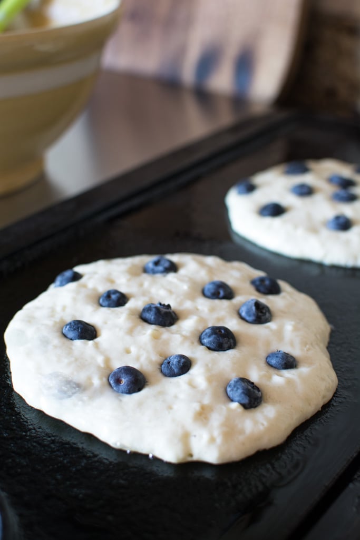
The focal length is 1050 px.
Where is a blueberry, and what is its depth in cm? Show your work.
Pixel: (159, 314)
Opposite edges: (141, 311), (176, 317)
Apparent size = √((176 − 141)² + (317 − 311)²) = 36 px
True size ≈ 1.4 cm
Distance = focal length × true size / apparent size = 1050 × 1.4 / 36 = 40.8 cm
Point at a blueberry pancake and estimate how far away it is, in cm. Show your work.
Pixel: (172, 355)
Opposite edges: (7, 342), (332, 369)
Apparent size = √((332 − 7)² + (369 − 342)²) = 326 px
True size ≈ 12.2 cm
Distance = focal length × true size / apparent size = 1050 × 12.2 / 326 = 39.3 cm
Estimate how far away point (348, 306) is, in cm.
43.9
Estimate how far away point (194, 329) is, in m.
0.404
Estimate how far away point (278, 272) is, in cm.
46.3
